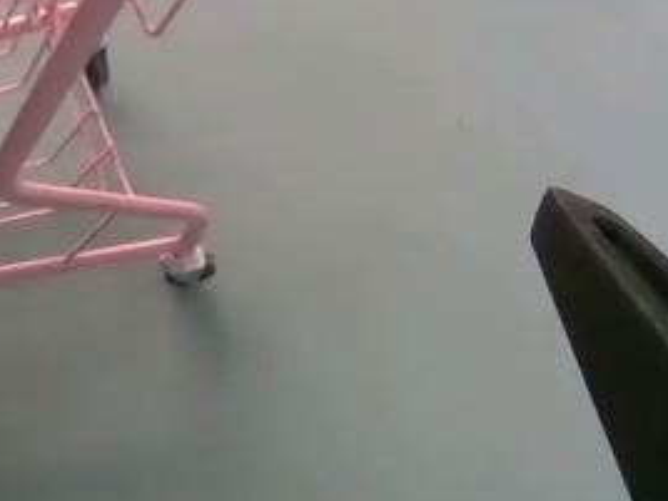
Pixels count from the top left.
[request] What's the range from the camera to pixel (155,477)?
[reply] 105.9 cm
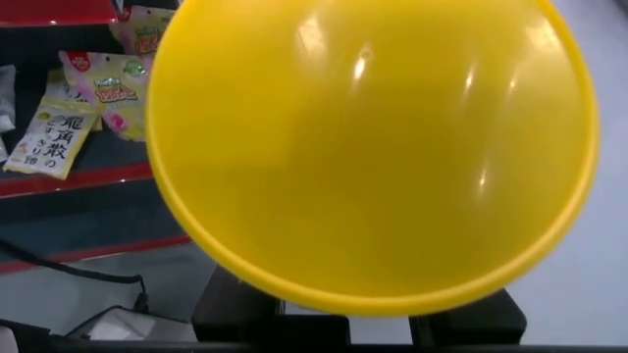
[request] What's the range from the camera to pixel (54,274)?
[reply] 103.9 cm
